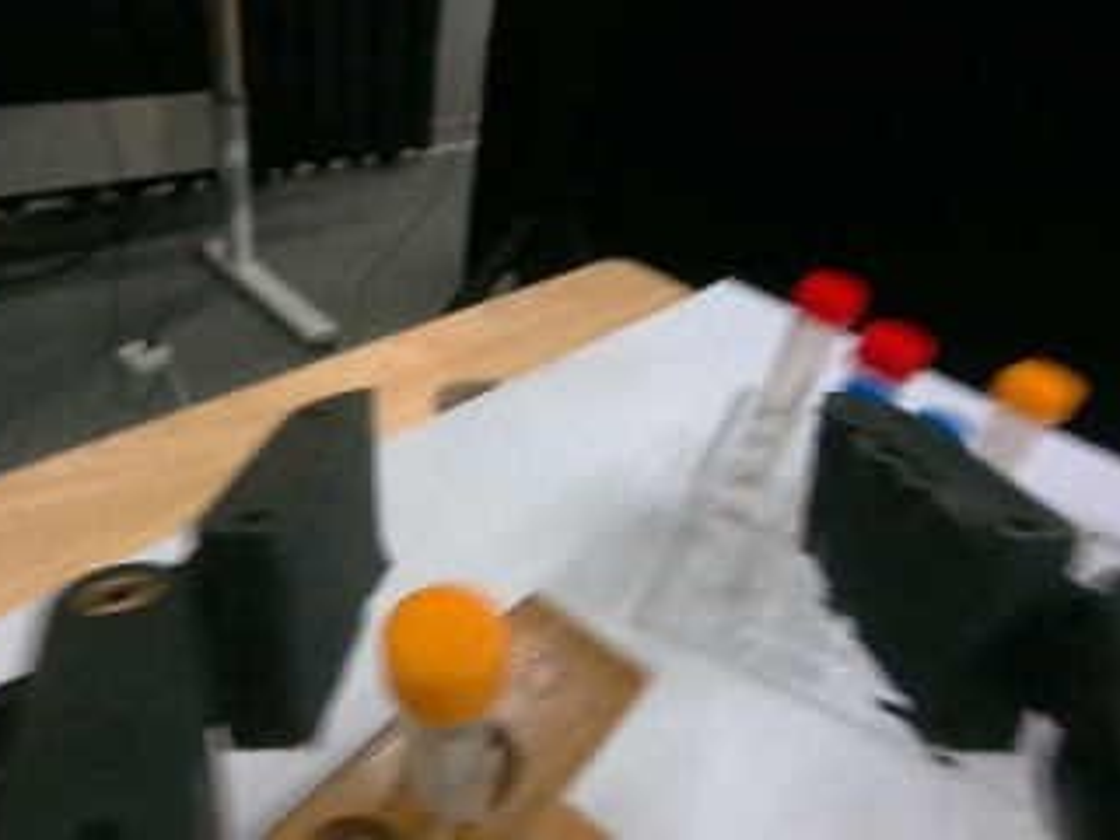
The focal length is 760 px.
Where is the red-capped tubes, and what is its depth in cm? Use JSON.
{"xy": [831, 302], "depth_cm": 25.9}
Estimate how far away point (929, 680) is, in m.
0.072
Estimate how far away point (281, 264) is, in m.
1.832
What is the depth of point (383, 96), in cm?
230.8
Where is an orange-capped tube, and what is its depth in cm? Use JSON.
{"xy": [449, 698], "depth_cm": 12.1}
